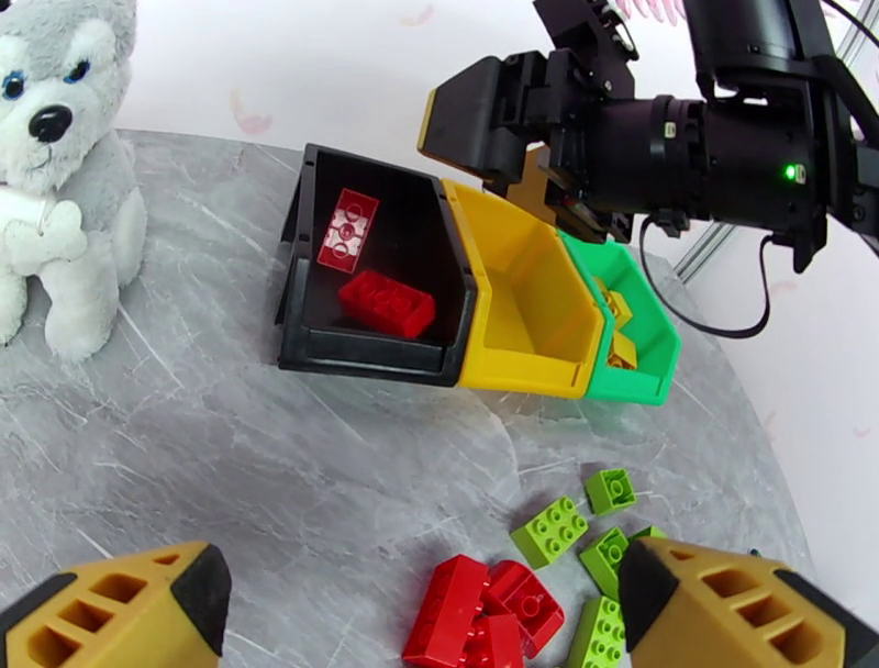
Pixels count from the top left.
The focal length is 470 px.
Prompt: Would you say the plush husky or the yellow bin near 538,321 is farther from the gripper's fingertips?
(A) the plush husky
(B) the yellow bin
Response: B

Prompt: Does sliding the plush husky across to the black bin near 413,244 bring it closer to the camera or take it farther from the camera?
(A) closer
(B) farther
Response: B

Prompt: Pretend the robot grabs the black bin near 413,244 and brings it to the plush husky. Does the gripper carry it left or right in the frame?
(A) right
(B) left
Response: B

